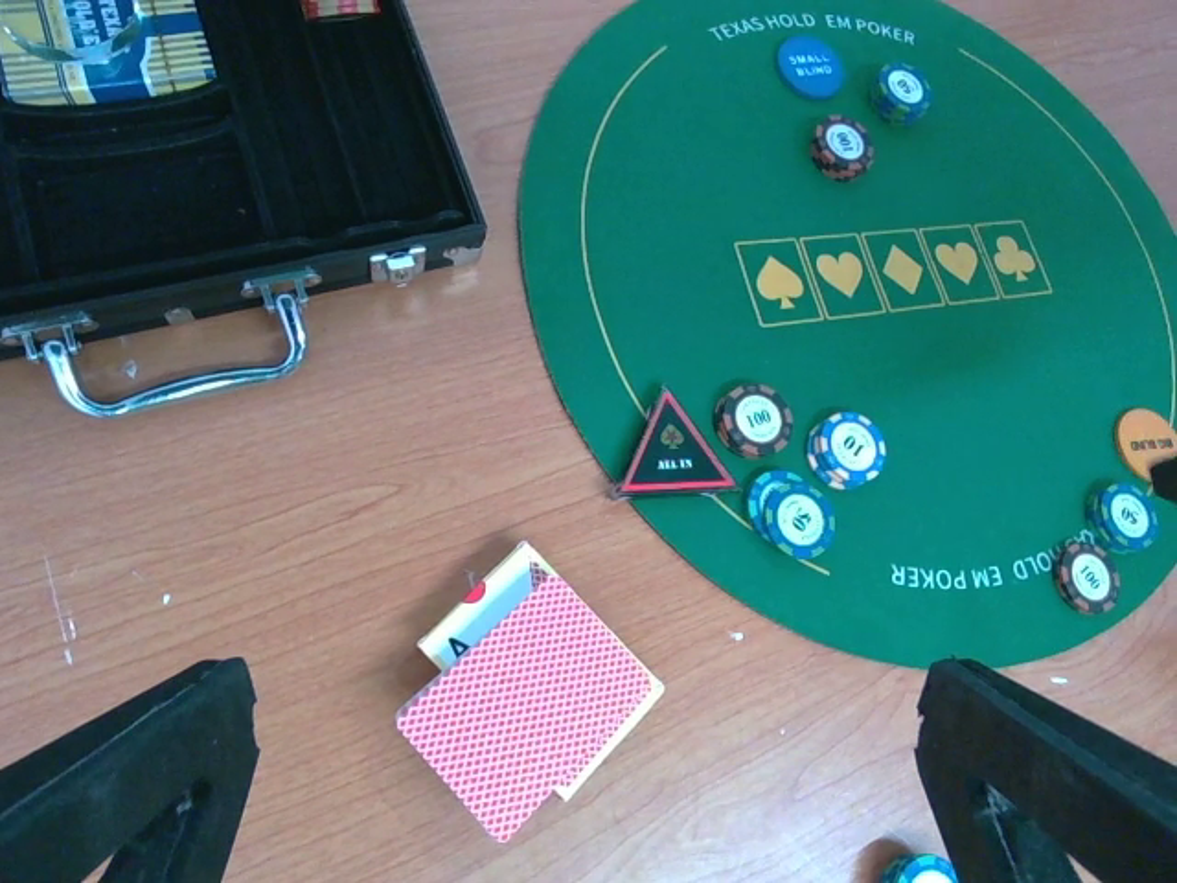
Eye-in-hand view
right or left: where does the blue disc at (811, 68) have to go to get to the orange disc at (1146, 440)? right
With respect to the orange disc at (1146, 440), is the black red-edged triangle marker at (675, 460) on the right or the left as seen in the photo? left
Determine whether the red-backed card deck at (512, 725) is down or up from the blue disc at (811, 68) in the image. down
